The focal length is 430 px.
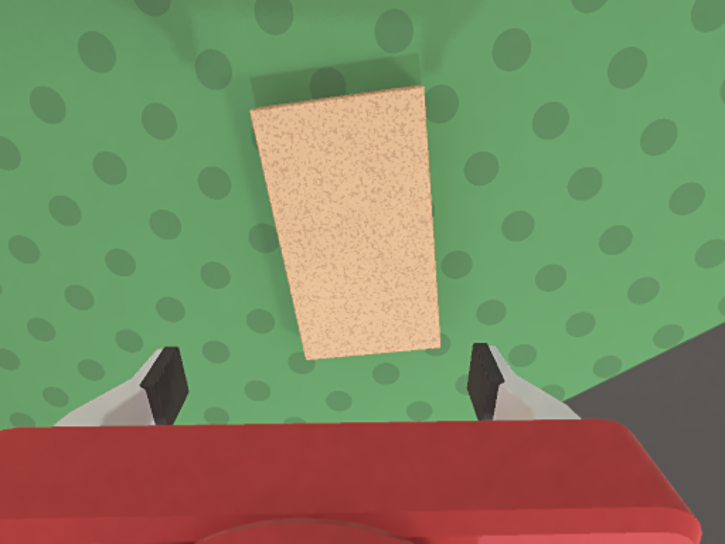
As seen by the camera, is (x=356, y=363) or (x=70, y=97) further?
(x=356, y=363)

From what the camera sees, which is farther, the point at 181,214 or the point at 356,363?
the point at 356,363

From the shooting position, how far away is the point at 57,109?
269 mm

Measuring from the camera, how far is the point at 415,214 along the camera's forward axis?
266 millimetres

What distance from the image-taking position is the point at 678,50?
24.6 centimetres

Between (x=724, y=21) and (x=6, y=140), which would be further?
(x=6, y=140)

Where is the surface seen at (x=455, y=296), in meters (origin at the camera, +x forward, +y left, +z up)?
(0.317, -0.068, -0.018)

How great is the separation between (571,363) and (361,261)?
0.631ft

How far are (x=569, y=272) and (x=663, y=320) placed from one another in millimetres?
86

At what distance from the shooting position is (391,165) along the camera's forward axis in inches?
9.99

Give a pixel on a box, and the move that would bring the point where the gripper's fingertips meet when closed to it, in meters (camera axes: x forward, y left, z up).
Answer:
(354,218), offset (0.110, -0.008, 0.068)

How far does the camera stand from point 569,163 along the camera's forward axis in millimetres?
275

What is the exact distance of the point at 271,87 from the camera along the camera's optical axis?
260 millimetres

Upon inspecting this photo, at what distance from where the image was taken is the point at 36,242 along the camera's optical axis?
1.009ft

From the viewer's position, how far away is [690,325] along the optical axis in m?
0.323

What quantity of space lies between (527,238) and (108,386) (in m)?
0.354

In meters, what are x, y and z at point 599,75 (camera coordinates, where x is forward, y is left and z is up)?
(0.253, -0.139, 0.115)

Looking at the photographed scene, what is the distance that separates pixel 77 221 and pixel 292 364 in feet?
0.609
